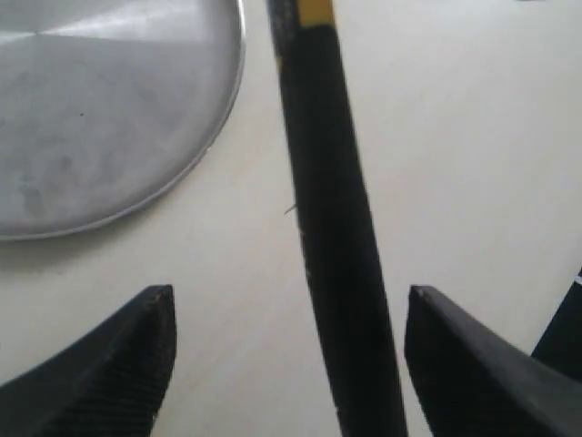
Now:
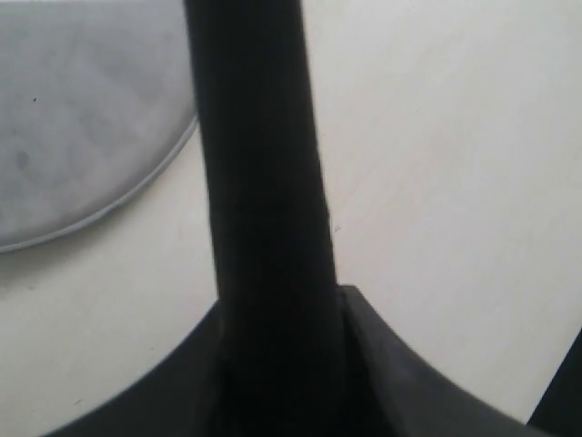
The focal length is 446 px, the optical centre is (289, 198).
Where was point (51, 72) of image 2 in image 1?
[97, 93]
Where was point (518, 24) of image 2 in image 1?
[487, 82]
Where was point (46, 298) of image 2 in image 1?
[72, 282]
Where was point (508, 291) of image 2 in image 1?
[475, 309]
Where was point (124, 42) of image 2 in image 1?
[159, 73]
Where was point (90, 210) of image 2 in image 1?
[118, 209]
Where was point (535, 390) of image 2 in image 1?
hidden
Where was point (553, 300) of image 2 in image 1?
[515, 321]
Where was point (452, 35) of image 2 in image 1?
[431, 87]
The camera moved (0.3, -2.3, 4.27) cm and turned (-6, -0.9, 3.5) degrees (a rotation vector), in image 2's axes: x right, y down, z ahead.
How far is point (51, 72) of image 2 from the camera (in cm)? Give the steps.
In image 1: (97, 93)
Lens distortion: small
Corrected for the turn = (97, 93) rotated by (6, 0.9, -3.5) degrees = (92, 55)
Shift in x = 92 - 51 = 41 px
Pixels from centre = 92 - 289 = -197 px
Depth = (focal length * move right - pixels from centre * move ahead) / shift = (446 * 0.3 - (-197) * 4.27) / 41 = (133.8 - (-841.19)) / 41 = 974.99 / 41 = 23.8 cm
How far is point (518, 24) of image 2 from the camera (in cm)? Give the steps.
In image 1: (487, 82)
Lens distortion: small
Corrected for the turn = (487, 82) rotated by (6, 0.9, -3.5) degrees = (493, 17)
Shift in x = 493 - 518 = -25 px
Pixels from centre = 493 - 289 = 204 px
Depth = (focal length * move right - pixels from centre * move ahead) / shift = (446 * 0.3 - 204 * 4.27) / (-25) = (133.8 - 871.08) / (-25) = -737.28 / (-25) = 29.5 cm
